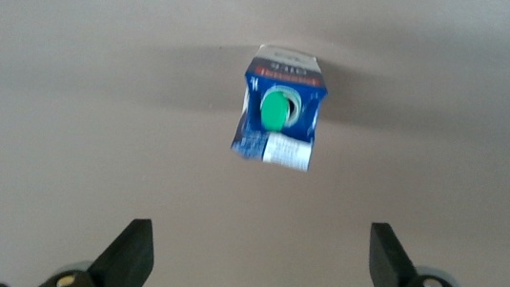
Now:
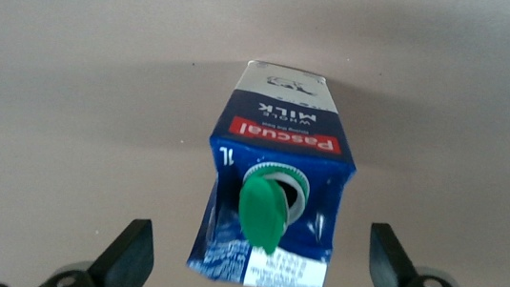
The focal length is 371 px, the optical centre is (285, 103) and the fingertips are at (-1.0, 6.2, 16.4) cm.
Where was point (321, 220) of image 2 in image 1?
[307, 123]
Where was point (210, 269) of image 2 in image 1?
[244, 150]
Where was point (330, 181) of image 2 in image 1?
[313, 97]
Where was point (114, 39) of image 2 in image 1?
[163, 29]
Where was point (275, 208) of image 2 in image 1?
[282, 107]
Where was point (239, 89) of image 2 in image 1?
[257, 56]
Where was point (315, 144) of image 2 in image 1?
[304, 81]
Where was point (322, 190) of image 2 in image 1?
[309, 104]
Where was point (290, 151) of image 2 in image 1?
[290, 83]
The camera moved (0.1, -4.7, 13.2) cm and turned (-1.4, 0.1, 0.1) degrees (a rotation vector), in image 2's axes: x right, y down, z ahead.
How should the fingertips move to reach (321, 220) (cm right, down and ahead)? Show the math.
In image 1: (307, 123)
Lens distortion: small
With the camera's turn undone = (307, 123) rotated by (1.4, -0.1, -0.1) degrees = (306, 114)
Disparity in y = 114 − 220 = -106 px
Pixels from centre = 114 − 103 = 11 px
Depth = (focal length × move down − pixels from centre × move ahead) ÷ disparity = (371 × (-4.7) − 11 × 13.2) ÷ (-106) = (-1743.7 − 145.2) ÷ (-106) = -1888.9 ÷ (-106) = 17.8 cm
Right of the camera = (x − centre x) × depth ÷ focal length = (321 − 285) × 17.8 ÷ 371 = 1.7 cm
Down from the camera = (y − centre y) × depth ÷ focal length = (220 − 103) × 17.8 ÷ 371 = 5.6 cm
Offset = (right, down, depth) − fingertips = (1.7, 5.6, 17.8) − (-1.0, 6.2, 16.4) = (2.7, -0.6, 1.4) cm
Between the fingers? maybe
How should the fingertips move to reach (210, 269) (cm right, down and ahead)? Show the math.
In image 1: (244, 150)
Lens distortion: small
With the camera's turn undone = (244, 150) rotated by (1.4, -0.1, -0.1) degrees = (244, 141)
Disparity in y = 141 − 269 = -128 px
Pixels from centre = 141 − 103 = 38 px
Depth = (focal length × move down − pixels from centre × move ahead) ÷ disparity = (371 × (-4.7) − 38 × 13.2) ÷ (-128) = (-1743.7 − 501.6) ÷ (-128) = -2245.3 ÷ (-128) = 17.5 cm
Right of the camera = (x − centre x) × depth ÷ focal length = (210 − 285) × 17.5 ÷ 371 = -3.5 cm
Down from the camera = (y − centre y) × depth ÷ focal length = (269 − 103) × 17.5 ÷ 371 = 7.8 cm
Offset = (right, down, depth) − fingertips = (-3.5, 7.8, 17.5) − (-1.0, 6.2, 16.4) = (-2.5, 1.6, 1.1) cm
Between the fingers? maybe
